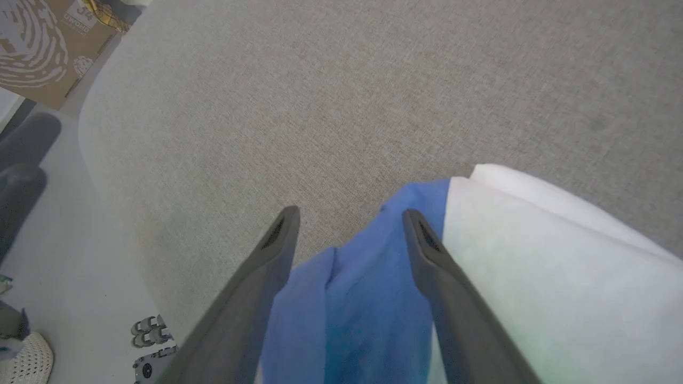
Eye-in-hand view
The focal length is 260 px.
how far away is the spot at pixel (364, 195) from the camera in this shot 146 mm
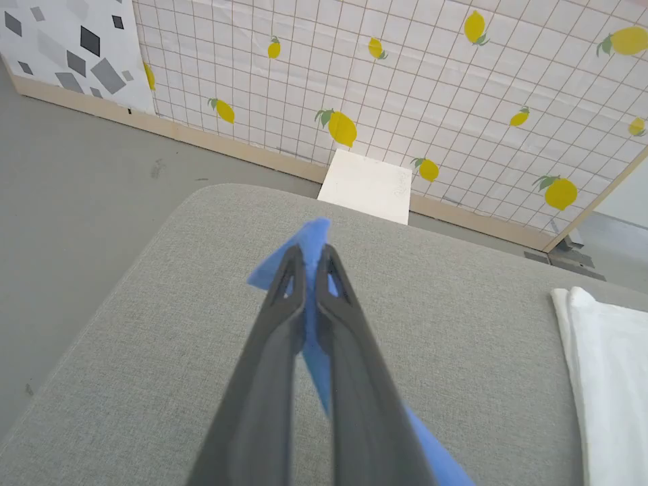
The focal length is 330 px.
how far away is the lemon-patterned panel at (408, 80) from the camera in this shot 762 mm
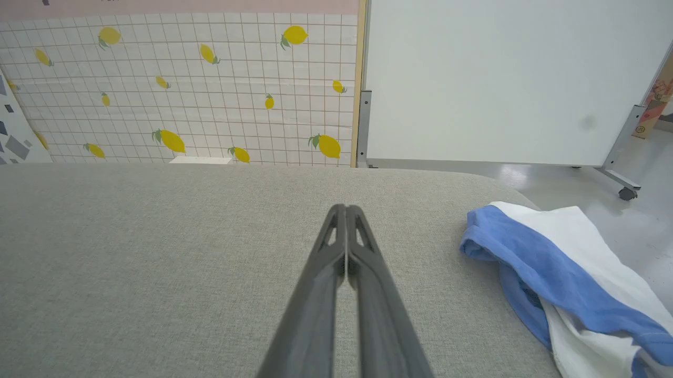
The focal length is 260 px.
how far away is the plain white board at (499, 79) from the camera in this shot 963 mm
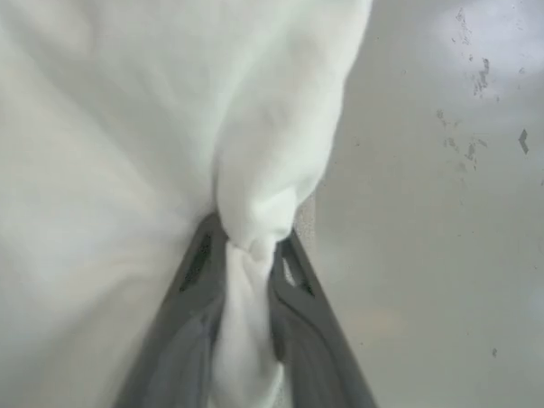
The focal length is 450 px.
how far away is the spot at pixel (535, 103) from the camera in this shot 1173 mm
